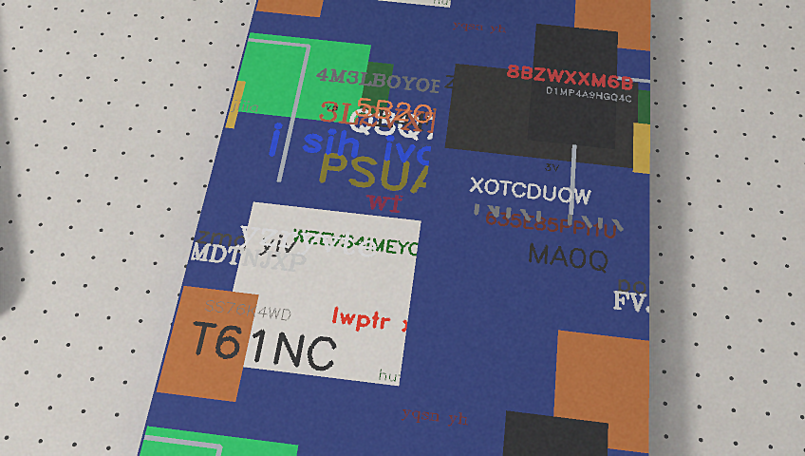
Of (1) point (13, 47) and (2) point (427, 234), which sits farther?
(1) point (13, 47)

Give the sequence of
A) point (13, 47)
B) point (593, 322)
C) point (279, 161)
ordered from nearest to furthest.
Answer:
point (593, 322)
point (279, 161)
point (13, 47)

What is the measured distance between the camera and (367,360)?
27.5 centimetres

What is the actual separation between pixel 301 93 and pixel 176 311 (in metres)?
0.084

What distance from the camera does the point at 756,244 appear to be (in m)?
0.305

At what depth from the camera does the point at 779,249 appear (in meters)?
0.305

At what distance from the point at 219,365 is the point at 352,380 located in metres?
0.037

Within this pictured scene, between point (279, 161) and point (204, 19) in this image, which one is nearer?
point (279, 161)

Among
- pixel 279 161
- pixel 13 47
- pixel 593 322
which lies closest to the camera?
pixel 593 322

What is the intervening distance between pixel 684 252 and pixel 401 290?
0.296ft

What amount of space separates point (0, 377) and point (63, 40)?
124 millimetres

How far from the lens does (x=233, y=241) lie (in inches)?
11.56

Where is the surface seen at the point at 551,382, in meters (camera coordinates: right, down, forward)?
(0.041, 0.043, 0.273)

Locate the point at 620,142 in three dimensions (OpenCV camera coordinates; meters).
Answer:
(0.069, -0.027, 0.312)

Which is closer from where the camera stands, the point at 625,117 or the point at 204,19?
the point at 625,117

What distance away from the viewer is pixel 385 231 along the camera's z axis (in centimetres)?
29.6

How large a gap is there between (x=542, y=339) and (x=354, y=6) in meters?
0.136

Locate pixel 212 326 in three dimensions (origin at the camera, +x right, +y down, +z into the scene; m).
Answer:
(-0.054, 0.028, 0.280)

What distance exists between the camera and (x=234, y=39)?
344mm

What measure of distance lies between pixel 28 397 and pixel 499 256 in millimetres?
141

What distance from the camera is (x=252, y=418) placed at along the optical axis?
0.267m

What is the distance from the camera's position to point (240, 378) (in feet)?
0.894

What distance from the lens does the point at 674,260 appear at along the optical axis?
303 mm
